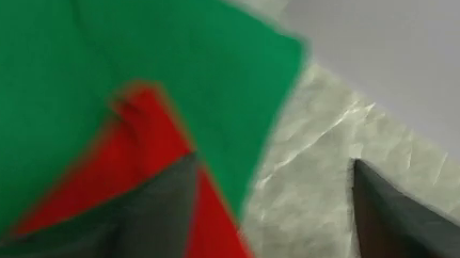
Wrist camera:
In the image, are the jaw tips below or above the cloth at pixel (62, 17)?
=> The jaw tips appear below the cloth at pixel (62, 17) in the image.
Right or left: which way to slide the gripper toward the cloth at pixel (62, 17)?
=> Left, as far as I can tell.
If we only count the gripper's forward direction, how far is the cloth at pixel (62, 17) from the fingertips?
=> 116 mm in the pointing direction.
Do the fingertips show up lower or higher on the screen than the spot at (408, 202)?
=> The fingertips are higher in the image.
